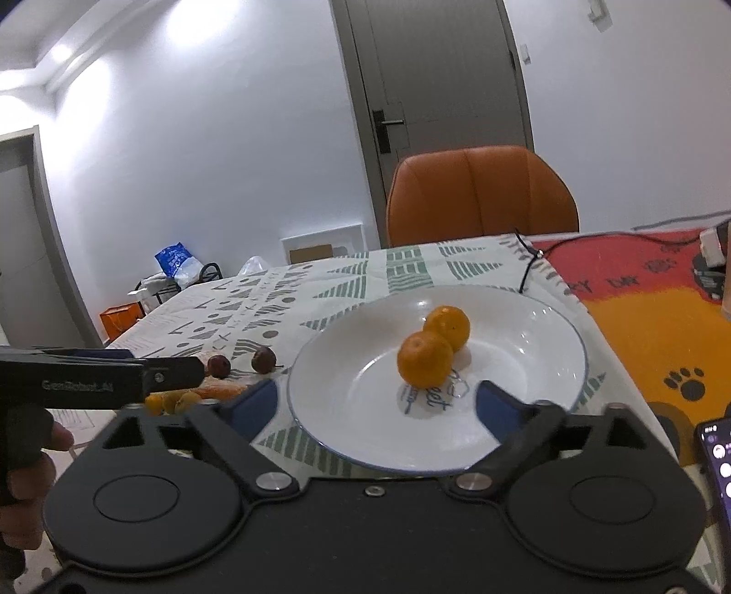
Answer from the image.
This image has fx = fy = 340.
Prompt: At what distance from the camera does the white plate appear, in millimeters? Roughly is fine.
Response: The estimated depth of the white plate from the camera is 250 millimetres.

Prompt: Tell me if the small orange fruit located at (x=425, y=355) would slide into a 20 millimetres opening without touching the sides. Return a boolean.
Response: False

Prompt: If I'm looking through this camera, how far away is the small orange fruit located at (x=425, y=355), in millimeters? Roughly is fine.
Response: The estimated depth of the small orange fruit located at (x=425, y=355) from the camera is 234 millimetres.

